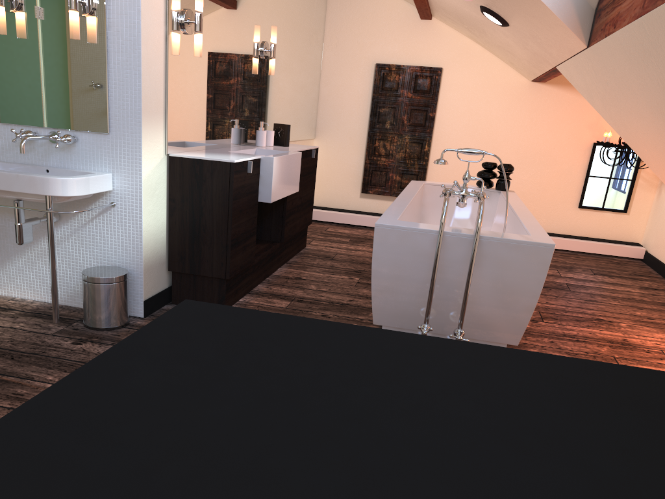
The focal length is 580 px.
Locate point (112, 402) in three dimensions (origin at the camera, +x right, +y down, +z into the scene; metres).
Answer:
(-0.27, 0.16, 0.70)

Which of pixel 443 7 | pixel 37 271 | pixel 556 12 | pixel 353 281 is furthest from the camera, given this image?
pixel 443 7

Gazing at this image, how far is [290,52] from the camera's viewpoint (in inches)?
189

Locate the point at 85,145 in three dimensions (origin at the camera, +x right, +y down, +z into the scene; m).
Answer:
(-1.22, -0.62, 2.84)

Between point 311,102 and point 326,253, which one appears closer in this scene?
point 326,253

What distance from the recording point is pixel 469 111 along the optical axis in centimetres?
568

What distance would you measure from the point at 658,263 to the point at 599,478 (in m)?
5.15

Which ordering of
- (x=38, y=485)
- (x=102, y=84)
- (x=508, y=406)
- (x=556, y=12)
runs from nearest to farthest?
(x=38, y=485), (x=508, y=406), (x=102, y=84), (x=556, y=12)

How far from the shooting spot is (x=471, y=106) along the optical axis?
5.66 meters

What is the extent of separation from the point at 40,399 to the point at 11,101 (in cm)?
267

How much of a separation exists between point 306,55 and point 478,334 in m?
3.46

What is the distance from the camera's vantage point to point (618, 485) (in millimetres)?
623

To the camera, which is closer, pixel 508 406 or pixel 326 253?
pixel 508 406

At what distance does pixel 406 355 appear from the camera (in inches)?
35.7

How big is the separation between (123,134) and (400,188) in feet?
11.9

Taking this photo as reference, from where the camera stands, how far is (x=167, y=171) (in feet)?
10.0

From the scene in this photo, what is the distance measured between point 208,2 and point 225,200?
1.16 m

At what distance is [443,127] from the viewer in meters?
5.77

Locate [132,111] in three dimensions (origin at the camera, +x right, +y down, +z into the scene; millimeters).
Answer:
(-954, -766, 2739)

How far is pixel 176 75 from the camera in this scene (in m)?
2.99

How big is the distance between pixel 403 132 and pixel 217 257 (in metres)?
3.29

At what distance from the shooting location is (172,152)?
305 centimetres

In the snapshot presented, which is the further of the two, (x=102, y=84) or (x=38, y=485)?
(x=102, y=84)
